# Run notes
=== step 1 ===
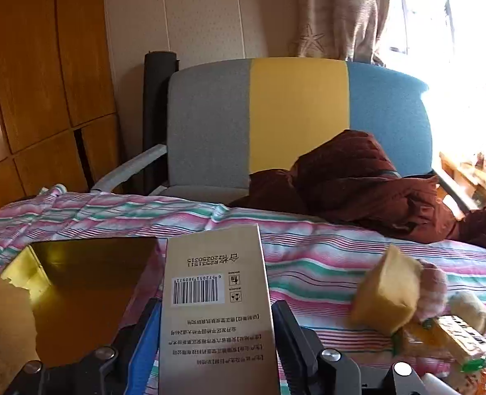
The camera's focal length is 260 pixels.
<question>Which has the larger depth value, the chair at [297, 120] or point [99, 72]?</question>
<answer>point [99, 72]</answer>
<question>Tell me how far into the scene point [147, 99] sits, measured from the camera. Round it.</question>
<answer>approximately 113 centimetres</answer>
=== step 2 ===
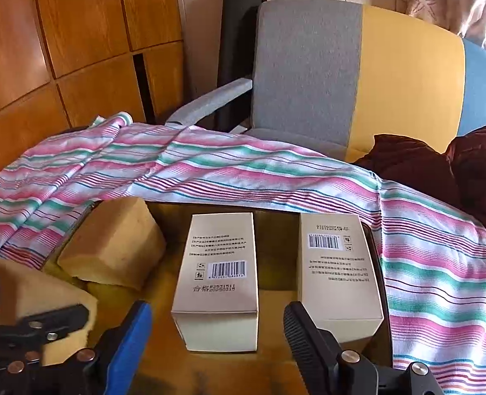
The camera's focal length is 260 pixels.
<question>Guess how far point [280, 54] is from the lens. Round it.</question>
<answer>approximately 81 centimetres</answer>
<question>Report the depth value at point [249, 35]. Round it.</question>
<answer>approximately 88 centimetres</answer>
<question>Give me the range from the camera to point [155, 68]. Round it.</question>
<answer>approximately 104 centimetres</answer>
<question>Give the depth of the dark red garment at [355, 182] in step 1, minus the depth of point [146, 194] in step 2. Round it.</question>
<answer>8 centimetres</answer>
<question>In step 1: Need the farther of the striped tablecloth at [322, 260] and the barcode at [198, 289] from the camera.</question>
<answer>the striped tablecloth</answer>
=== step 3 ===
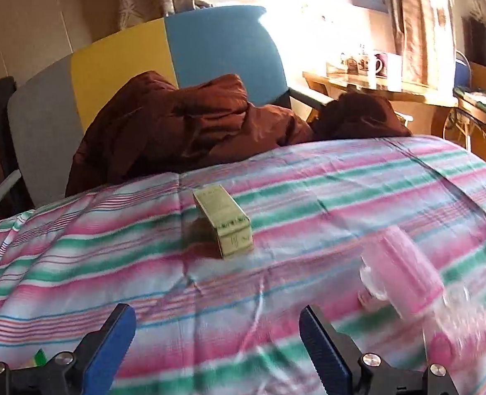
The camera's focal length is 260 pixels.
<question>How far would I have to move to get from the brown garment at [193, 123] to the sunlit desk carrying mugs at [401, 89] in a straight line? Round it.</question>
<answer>approximately 77 centimetres</answer>
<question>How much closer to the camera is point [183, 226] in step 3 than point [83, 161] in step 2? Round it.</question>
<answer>17 centimetres</answer>
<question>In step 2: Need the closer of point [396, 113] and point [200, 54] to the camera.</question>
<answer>point [396, 113]</answer>
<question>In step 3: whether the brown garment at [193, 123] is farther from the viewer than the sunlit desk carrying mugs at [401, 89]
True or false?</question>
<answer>false</answer>
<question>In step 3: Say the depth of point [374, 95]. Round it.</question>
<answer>approximately 41 centimetres</answer>
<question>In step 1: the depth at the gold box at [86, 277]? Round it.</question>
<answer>approximately 33 centimetres</answer>
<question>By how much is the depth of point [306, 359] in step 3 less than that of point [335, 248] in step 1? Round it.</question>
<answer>25 centimetres</answer>
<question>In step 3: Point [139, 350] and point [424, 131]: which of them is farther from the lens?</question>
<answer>point [424, 131]</answer>
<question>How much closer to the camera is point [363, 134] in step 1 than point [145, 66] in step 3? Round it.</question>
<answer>26 centimetres</answer>
